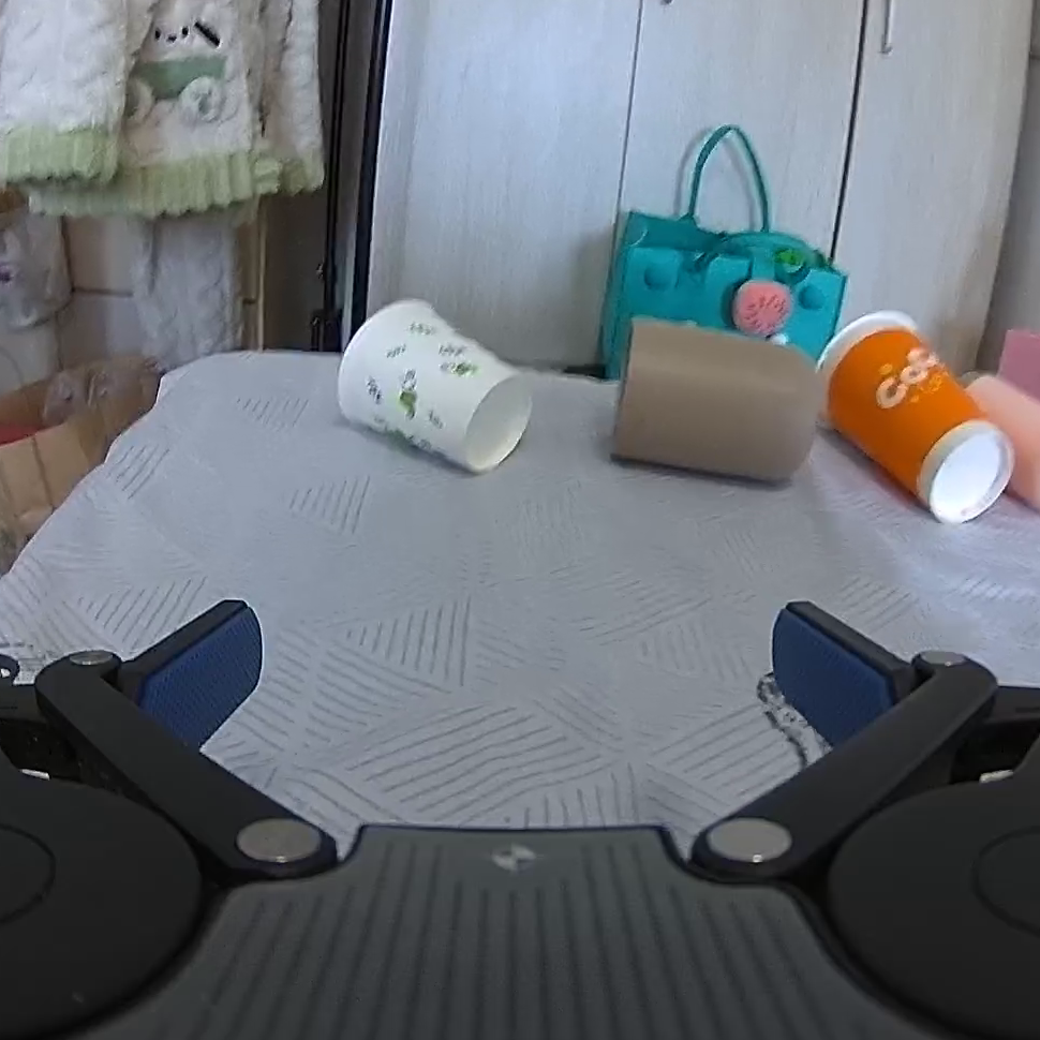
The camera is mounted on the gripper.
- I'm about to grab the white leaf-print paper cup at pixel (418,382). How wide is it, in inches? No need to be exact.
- 2 inches wide.
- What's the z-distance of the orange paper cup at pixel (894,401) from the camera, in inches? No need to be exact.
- It's roughly 17 inches from the lens.
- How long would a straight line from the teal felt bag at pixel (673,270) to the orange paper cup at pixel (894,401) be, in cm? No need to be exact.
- 52 centimeters or so.
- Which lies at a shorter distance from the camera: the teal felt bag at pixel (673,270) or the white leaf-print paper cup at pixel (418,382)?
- The white leaf-print paper cup is closer to the camera.
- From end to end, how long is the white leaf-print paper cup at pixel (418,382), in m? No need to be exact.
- About 0.10 meters.
